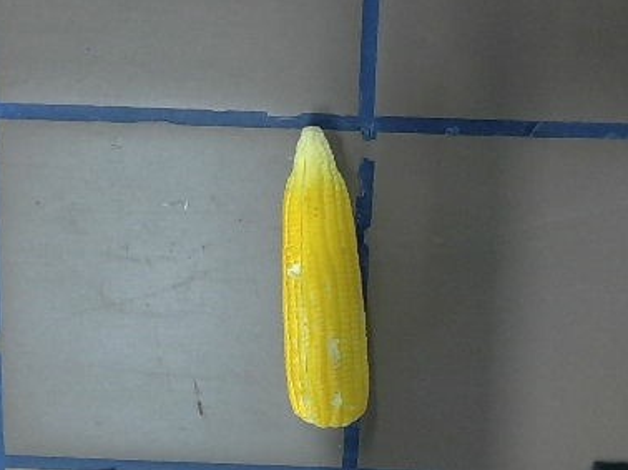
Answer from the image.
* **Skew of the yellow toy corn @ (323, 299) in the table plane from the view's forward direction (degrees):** 0
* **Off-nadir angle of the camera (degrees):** 13
